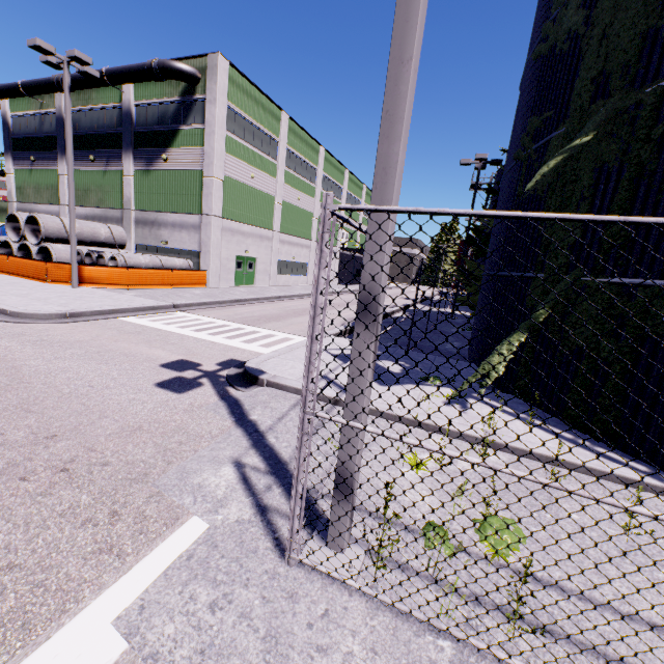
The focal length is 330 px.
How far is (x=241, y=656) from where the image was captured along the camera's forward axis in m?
2.29

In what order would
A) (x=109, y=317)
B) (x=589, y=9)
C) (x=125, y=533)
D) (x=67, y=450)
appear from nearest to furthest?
(x=125, y=533) → (x=67, y=450) → (x=589, y=9) → (x=109, y=317)

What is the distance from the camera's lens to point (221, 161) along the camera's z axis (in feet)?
75.7

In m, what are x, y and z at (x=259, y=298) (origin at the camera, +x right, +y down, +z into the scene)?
(-4.56, -2.13, 21.00)

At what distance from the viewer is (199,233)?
949 inches

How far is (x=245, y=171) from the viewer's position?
25797mm

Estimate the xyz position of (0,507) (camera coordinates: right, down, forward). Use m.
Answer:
(-3.38, 1.79, 3.38)

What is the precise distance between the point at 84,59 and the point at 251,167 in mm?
13231

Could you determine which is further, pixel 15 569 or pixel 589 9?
pixel 589 9

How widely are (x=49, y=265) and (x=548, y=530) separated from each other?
70.7ft

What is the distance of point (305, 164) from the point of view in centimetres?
3412

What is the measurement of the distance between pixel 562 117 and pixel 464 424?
6977mm

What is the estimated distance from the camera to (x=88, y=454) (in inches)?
171

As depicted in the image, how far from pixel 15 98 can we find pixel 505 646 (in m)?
44.1

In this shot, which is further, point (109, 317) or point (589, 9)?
point (109, 317)

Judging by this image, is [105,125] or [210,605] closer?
[210,605]

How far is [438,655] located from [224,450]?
3.27 m

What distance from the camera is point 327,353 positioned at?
9.66 m

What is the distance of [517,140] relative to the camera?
9.54 metres

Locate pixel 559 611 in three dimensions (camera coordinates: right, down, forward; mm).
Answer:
(1948, 2392, 2840)

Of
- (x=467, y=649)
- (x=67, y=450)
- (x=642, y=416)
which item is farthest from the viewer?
(x=642, y=416)

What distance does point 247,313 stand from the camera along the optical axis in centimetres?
1614

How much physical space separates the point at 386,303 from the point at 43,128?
33858mm
